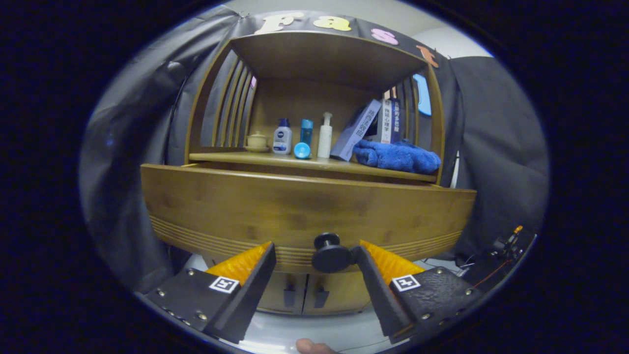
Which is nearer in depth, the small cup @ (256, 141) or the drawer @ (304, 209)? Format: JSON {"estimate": "drawer"}
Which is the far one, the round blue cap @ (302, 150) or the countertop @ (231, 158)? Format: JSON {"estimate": "round blue cap"}
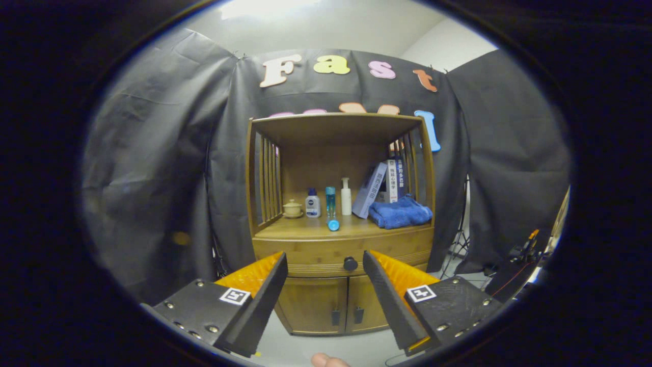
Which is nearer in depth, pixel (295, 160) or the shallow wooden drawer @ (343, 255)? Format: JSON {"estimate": "shallow wooden drawer @ (343, 255)"}
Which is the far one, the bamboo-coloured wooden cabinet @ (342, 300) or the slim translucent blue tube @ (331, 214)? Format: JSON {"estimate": "slim translucent blue tube"}
